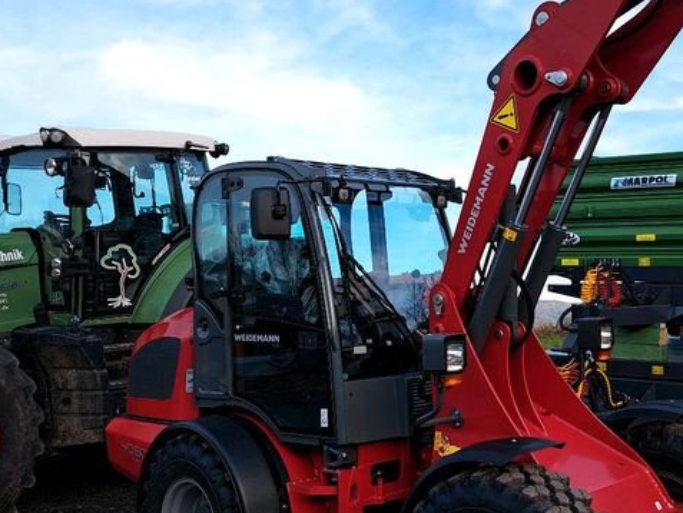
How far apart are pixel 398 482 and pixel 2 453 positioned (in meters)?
2.98

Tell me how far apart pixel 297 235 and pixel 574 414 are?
5.16ft

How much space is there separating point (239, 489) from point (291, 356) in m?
0.67

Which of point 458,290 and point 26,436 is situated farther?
point 26,436

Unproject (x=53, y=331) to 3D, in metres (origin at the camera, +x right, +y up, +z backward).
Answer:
(-2.11, -0.56, -7.47)

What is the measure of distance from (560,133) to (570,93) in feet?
0.63

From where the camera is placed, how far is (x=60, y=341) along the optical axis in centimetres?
729

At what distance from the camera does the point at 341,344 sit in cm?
460

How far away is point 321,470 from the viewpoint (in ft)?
15.9

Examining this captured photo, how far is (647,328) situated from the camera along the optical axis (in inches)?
311

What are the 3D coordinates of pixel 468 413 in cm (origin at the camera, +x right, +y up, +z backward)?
(58, -71, -437)

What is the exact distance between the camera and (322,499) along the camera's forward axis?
4.83 metres

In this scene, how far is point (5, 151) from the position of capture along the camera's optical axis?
846 cm

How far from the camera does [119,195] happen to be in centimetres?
816

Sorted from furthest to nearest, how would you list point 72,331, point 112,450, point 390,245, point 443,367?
point 72,331, point 112,450, point 390,245, point 443,367

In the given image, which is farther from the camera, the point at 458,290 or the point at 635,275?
the point at 635,275

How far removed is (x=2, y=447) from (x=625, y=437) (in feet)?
13.2

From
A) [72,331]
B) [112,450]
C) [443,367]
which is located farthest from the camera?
[72,331]

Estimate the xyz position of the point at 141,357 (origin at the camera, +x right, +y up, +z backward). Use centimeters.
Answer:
(-121, -61, -609)

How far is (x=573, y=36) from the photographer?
4.06m

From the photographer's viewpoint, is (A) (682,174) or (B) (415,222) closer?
(B) (415,222)

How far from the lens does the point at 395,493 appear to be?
482cm

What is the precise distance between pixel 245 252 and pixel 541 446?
1.92m
